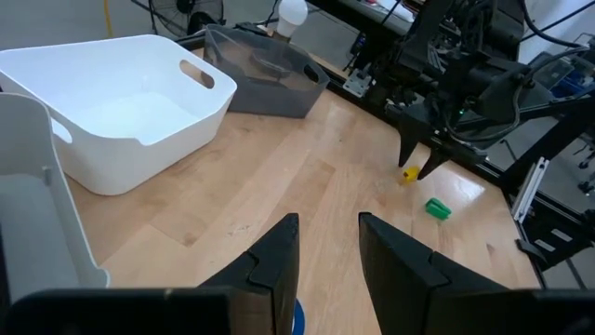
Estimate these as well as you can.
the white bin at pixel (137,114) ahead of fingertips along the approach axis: 0.284m
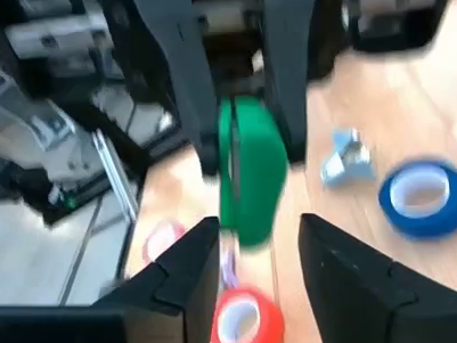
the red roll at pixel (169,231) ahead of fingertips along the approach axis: 0.300m
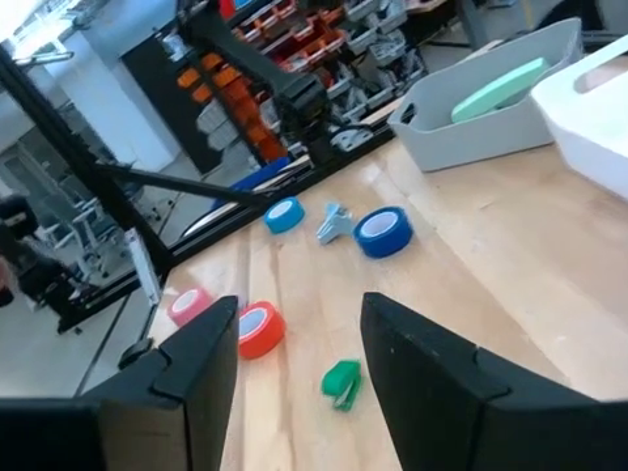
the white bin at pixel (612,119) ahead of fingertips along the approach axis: 0.309m
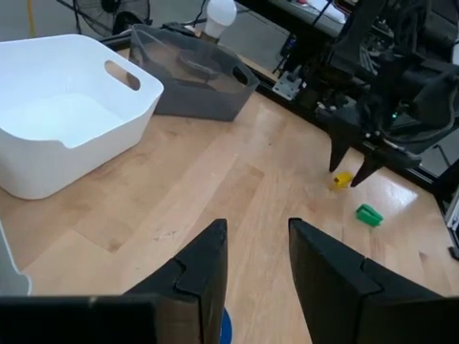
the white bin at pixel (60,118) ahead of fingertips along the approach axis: 0.282m
